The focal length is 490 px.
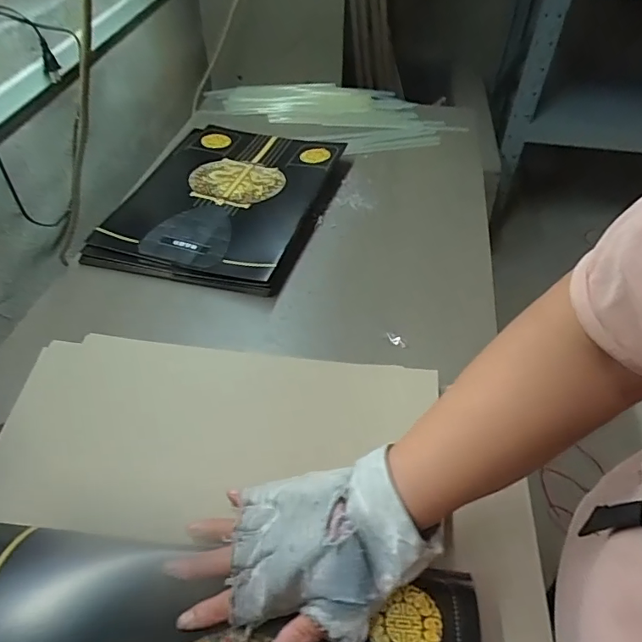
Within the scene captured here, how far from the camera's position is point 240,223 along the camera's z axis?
0.75m

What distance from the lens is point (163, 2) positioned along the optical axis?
3.446 feet

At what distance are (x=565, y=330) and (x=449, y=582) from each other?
22.2cm

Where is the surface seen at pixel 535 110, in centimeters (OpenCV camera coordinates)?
(73.9, -72.4, 168.4)

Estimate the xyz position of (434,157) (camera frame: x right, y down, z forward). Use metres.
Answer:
(0.228, -0.327, 0.982)

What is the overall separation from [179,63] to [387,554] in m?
1.15

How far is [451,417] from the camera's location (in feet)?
1.13

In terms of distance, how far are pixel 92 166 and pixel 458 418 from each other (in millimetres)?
971

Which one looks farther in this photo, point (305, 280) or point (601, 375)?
point (305, 280)

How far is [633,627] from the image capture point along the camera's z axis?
9.42 inches

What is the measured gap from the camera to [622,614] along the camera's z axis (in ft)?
0.81

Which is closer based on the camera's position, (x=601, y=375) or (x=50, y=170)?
(x=601, y=375)

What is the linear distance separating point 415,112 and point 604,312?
932mm

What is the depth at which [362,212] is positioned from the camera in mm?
791

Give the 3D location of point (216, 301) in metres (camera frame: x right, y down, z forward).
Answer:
(-0.142, -0.026, 0.666)

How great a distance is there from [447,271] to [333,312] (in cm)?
19.7

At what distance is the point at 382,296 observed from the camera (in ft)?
2.31

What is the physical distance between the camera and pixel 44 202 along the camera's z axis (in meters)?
0.80

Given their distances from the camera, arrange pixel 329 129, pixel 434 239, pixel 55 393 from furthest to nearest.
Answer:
pixel 329 129
pixel 434 239
pixel 55 393

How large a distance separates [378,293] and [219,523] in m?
0.40

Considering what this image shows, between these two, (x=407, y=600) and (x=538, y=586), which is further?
(x=538, y=586)

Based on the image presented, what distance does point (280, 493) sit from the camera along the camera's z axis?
16.01 inches

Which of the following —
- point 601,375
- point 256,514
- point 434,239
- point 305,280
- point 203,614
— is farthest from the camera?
point 434,239
